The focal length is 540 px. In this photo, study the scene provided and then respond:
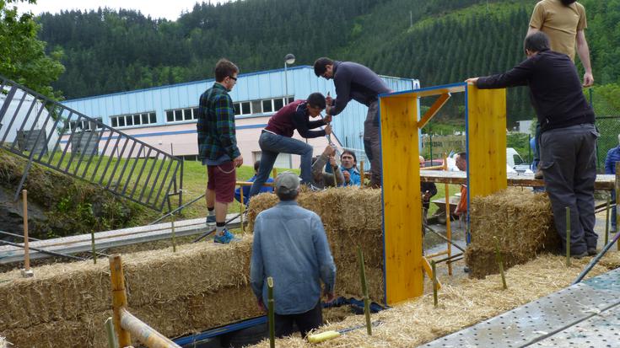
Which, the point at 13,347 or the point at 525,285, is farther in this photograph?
the point at 13,347

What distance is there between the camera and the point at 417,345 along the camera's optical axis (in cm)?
299

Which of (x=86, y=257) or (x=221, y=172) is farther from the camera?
(x=86, y=257)

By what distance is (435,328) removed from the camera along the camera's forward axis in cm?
317

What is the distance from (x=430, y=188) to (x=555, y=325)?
697 cm

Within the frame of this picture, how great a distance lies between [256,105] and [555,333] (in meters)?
29.4

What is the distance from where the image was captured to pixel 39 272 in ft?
19.3

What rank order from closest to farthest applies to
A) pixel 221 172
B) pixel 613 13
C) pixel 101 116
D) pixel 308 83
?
pixel 221 172 < pixel 308 83 < pixel 101 116 < pixel 613 13

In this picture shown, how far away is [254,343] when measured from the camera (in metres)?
7.12

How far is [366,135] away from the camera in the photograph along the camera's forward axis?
7.02 m

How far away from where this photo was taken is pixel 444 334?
312cm

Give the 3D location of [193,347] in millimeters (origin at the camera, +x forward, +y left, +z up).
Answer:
(6793, 1453, -2169)

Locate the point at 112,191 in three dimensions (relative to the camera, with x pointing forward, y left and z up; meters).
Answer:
(10.87, 3.94, -0.35)

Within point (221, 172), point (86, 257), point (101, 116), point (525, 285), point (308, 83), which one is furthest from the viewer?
point (101, 116)

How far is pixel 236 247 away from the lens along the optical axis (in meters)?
6.73

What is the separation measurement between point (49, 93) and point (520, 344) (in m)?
25.0

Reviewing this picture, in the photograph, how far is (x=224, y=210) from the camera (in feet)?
21.6

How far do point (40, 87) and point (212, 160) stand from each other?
19.8 m

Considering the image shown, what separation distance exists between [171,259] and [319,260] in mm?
2451

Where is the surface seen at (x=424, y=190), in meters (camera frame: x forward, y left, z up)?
(9.88, -2.08, -0.31)

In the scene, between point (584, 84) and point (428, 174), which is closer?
point (584, 84)

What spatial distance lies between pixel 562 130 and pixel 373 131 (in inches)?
99.2

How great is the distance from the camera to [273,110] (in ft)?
101
